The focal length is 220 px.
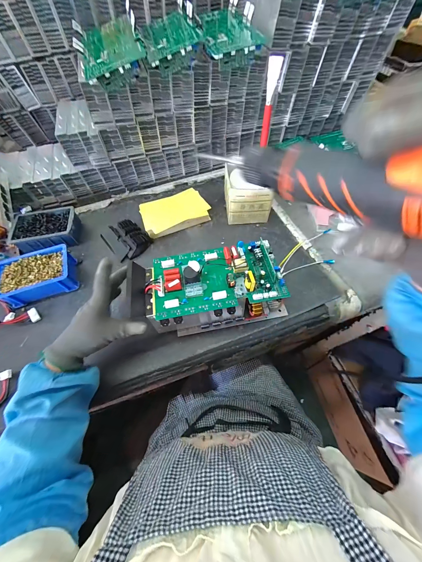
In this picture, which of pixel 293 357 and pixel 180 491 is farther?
pixel 293 357

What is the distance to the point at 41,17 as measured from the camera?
616mm

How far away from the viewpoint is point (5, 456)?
0.274m

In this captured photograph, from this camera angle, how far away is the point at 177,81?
19.63 inches

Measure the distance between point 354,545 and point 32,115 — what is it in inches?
46.89

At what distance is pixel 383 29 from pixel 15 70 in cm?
101.2

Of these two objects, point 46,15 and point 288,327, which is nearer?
point 288,327

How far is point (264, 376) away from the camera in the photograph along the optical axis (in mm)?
519

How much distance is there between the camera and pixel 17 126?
2.424 feet

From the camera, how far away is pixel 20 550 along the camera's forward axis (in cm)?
20.0

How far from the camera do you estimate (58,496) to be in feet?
0.907

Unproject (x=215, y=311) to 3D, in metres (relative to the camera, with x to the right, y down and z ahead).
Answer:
(0.007, 0.051, 0.371)

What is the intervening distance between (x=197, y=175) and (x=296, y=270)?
0.451 metres

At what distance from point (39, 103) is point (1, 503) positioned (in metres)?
1.007

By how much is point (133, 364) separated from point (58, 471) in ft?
0.556

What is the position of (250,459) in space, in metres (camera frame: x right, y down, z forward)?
(0.046, 0.204, 0.249)

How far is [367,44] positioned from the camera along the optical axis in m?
0.560

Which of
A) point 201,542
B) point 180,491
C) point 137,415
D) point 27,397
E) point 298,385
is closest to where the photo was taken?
point 201,542

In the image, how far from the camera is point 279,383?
1.725ft

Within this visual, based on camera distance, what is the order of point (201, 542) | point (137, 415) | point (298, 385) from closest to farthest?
point (201, 542) < point (137, 415) < point (298, 385)

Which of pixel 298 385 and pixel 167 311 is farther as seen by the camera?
pixel 298 385

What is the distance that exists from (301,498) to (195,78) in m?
0.746

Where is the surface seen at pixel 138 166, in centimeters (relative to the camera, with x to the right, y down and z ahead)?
(-21.2, -33.3, 63.4)
